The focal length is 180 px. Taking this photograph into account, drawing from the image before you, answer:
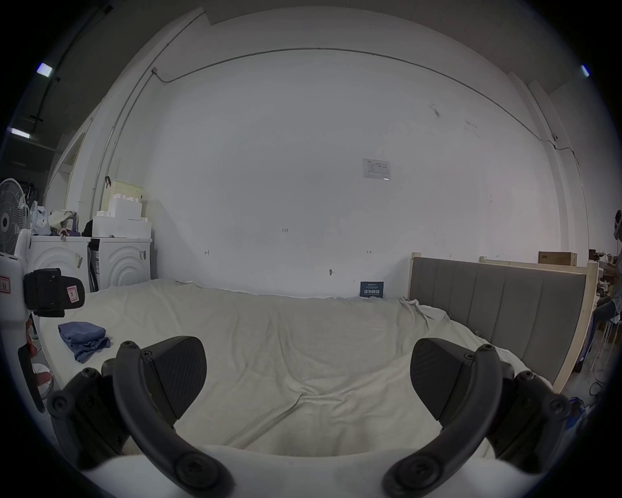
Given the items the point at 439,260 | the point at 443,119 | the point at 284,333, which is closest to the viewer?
the point at 284,333

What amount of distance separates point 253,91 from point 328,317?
2030 mm

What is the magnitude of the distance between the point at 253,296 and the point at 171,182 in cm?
134.6

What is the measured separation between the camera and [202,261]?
52.21 inches

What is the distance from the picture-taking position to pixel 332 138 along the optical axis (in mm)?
1282

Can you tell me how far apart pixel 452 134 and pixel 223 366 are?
7.788 ft

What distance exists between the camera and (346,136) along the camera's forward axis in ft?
4.192

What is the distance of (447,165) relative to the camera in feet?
4.096

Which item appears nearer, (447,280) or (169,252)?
(447,280)

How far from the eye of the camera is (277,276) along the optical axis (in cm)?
130.1

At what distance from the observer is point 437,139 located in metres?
1.249

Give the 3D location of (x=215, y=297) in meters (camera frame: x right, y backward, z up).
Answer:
(-0.570, -0.983, -0.290)

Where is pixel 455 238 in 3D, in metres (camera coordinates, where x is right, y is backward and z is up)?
(1.234, -1.251, 0.092)

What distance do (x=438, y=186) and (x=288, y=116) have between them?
4.615 feet

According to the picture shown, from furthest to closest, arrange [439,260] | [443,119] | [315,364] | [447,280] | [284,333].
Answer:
1. [443,119]
2. [439,260]
3. [447,280]
4. [284,333]
5. [315,364]

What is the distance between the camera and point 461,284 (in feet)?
2.054

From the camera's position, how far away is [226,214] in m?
1.318

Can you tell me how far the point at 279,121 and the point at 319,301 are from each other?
1.439m

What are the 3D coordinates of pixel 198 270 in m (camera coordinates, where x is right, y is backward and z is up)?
(-0.924, -1.326, -0.173)

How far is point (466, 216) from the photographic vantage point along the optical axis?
1.245m

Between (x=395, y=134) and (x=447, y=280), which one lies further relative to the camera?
(x=395, y=134)

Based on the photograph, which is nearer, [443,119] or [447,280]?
[447,280]

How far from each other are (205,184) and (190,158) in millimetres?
380
